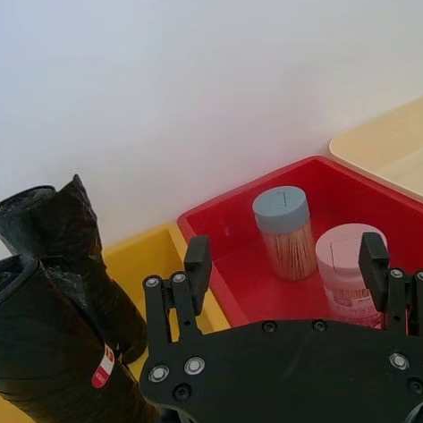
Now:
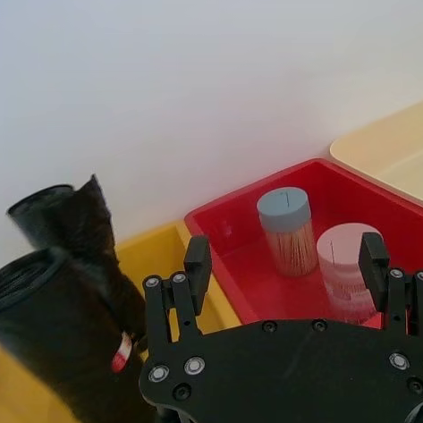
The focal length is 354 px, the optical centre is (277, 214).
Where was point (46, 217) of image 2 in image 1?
[23, 221]
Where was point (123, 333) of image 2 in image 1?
[105, 346]
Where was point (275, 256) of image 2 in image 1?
[273, 259]
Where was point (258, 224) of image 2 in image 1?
[255, 225]
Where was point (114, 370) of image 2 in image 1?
[96, 386]
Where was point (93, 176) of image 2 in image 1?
[75, 177]
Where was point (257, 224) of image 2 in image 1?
[253, 225]
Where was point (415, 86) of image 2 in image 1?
[417, 80]
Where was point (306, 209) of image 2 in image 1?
[304, 209]
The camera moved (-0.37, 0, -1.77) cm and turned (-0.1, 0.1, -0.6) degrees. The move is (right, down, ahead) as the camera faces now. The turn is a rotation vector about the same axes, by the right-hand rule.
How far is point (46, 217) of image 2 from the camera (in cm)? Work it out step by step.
In image 1: (23, 221)
Lens distortion: small
With the camera's turn undone = (23, 221) rotated by (0.1, -0.1, 0.6) degrees = (22, 218)
Parallax in x = 22 - 46 = -24 px
Pixels from centre = 22 - 277 = -255 px
Depth = (focal length * move right - pixels from centre * move ahead) / parallax = (354 * (-0.37) - (-255) * (-1.77)) / (-24) = (-130.98 - 451.35) / (-24) = -582.33 / (-24) = 24.3 cm
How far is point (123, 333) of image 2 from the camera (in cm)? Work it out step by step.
In image 1: (105, 346)
Lens distortion: small
With the camera's turn undone = (105, 346) rotated by (0.1, -0.1, 0.6) degrees = (103, 344)
Parallax in x = 103 - 123 = -20 px
Pixels from centre = 103 - 277 = -174 px
Depth = (focal length * move right - pixels from centre * move ahead) / parallax = (354 * (-0.37) - (-174) * (-1.77)) / (-20) = (-130.98 - 307.98) / (-20) = -438.96 / (-20) = 21.9 cm
